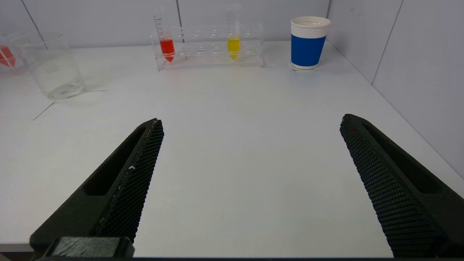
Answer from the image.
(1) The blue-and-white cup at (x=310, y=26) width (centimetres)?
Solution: roughly 6.4 centimetres
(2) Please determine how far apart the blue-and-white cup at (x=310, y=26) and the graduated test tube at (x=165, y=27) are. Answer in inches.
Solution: roughly 12.8 inches
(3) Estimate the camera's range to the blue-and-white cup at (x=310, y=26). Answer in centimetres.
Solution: roughly 44.3 centimetres
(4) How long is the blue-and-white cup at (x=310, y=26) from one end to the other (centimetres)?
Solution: roughly 10.8 centimetres
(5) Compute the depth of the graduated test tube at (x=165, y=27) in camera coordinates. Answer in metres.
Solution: roughly 0.549 metres
